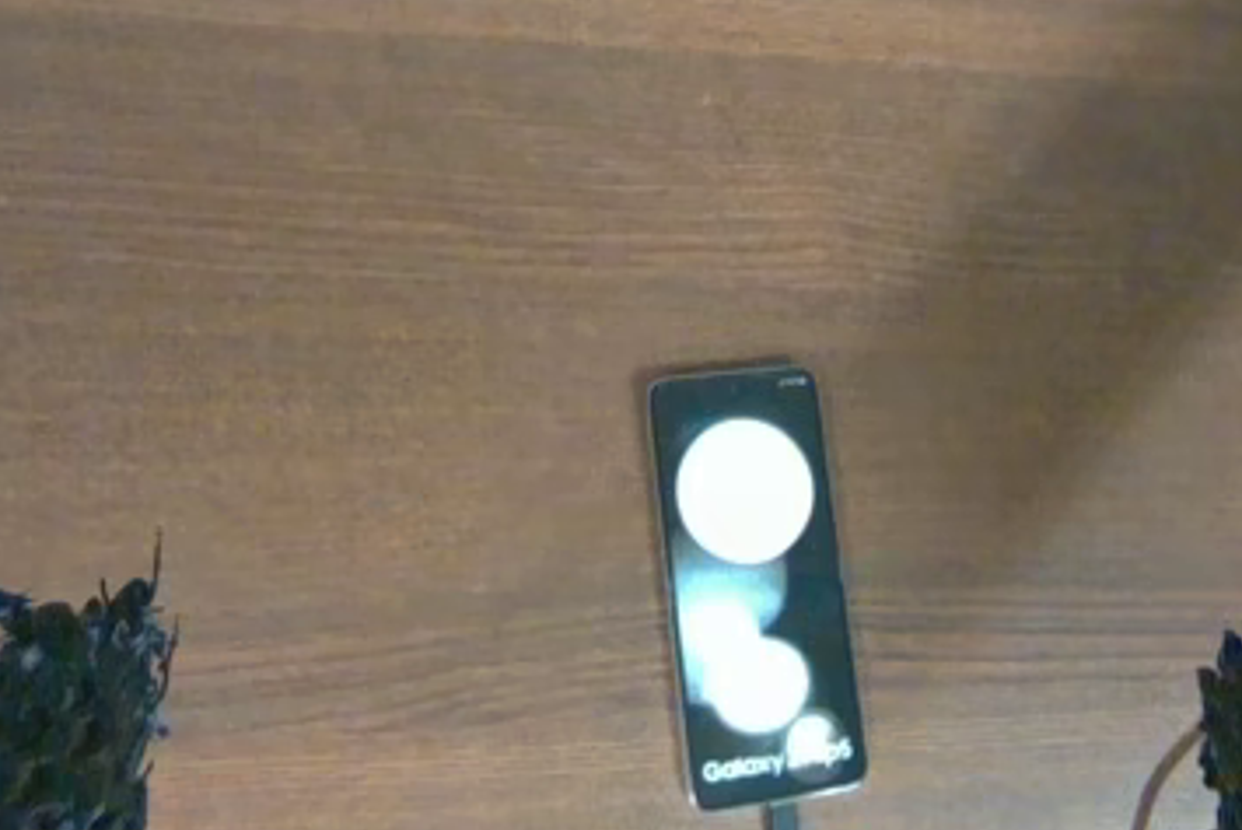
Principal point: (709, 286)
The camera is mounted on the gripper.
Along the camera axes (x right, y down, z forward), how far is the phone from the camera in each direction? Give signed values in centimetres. (1.4, 6.2, 46.2)
